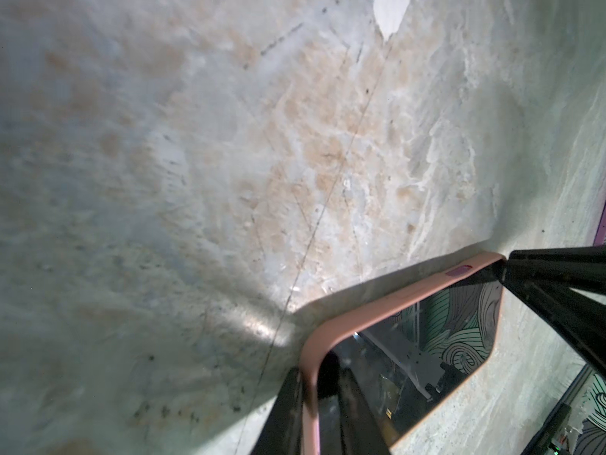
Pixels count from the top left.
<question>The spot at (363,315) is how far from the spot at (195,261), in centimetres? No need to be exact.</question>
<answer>6</answer>
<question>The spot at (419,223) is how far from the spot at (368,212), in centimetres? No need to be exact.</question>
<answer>3</answer>
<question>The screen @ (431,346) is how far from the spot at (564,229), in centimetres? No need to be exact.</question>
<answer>22</answer>
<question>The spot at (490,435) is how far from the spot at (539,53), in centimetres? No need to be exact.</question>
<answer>30</answer>
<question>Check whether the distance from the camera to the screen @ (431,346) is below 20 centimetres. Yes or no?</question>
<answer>Yes</answer>
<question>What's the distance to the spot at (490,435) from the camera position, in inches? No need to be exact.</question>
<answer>9</answer>
